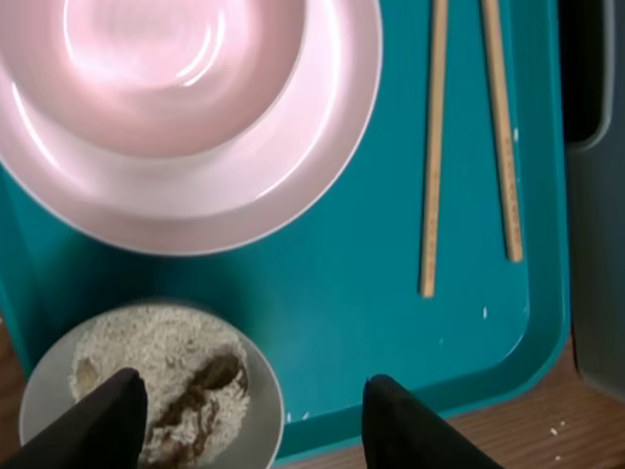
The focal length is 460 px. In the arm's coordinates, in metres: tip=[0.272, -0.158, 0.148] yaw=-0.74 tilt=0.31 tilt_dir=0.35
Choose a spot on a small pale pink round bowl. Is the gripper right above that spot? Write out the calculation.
Small pale pink round bowl: pixel (149, 57)
Spot straight below the gripper: (215, 249)
Offset right in the picture ≈ -0.029 m
Offset up in the picture ≈ 0.090 m
Picture right, in the arm's axes = (cos(yaw), sin(yaw)) = (cos(-0.74), sin(-0.74)) = (0.738, -0.674)
Picture up, in the arm's axes = (-sin(yaw), cos(yaw)) = (0.674, 0.738)
Move = offset right · picture right + offset up · picture up = -0.029 · (0.738, -0.674) + 0.090 · (0.674, 0.738) = (0.039, 0.086) m
Target = tip + move = (0.272, -0.158) + (0.039, 0.086) = (0.311, -0.072) m
Distance to move = √(0.039² + 0.086²) = 0.094 m
Lined up (within 0.02 m)? 0.094 ≥ 0.02, so no
